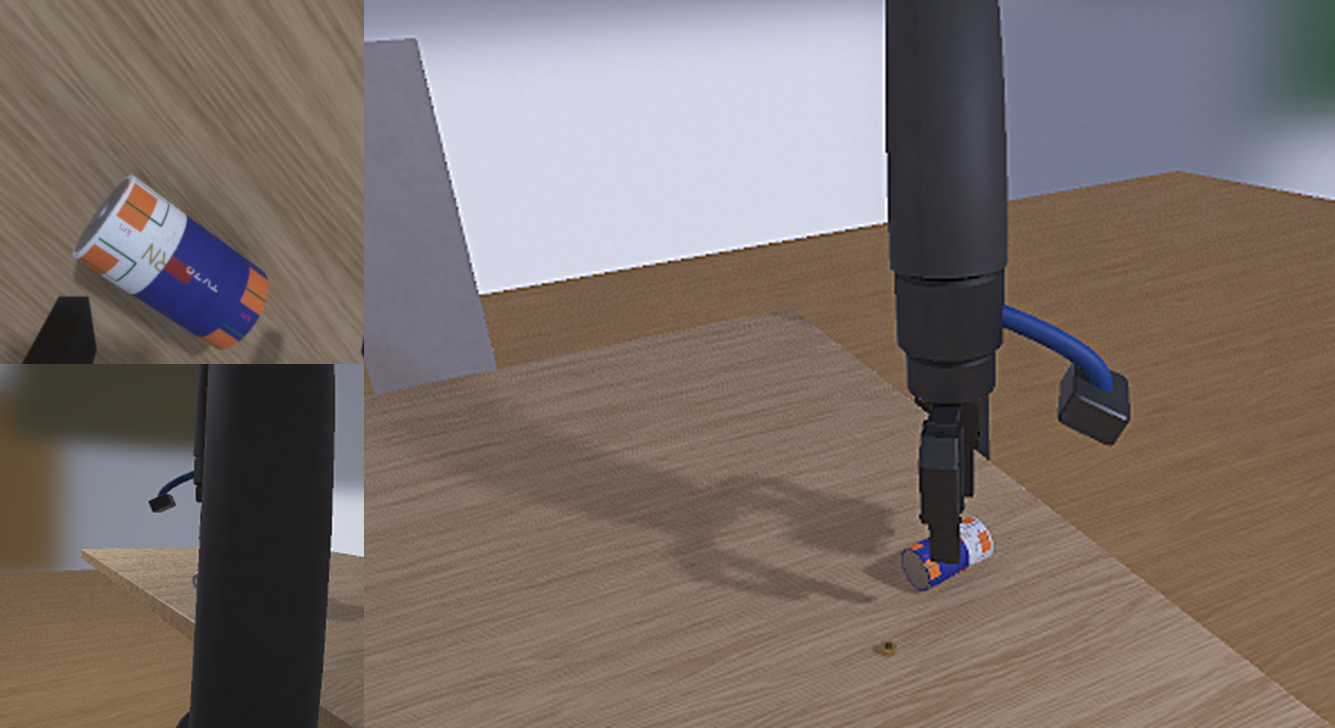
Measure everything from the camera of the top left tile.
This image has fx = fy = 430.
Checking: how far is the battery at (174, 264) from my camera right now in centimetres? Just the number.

13.5

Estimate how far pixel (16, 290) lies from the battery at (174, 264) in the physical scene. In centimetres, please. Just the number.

8.5

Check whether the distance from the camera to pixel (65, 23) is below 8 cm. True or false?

false

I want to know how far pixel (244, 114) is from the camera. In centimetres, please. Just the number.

14.4

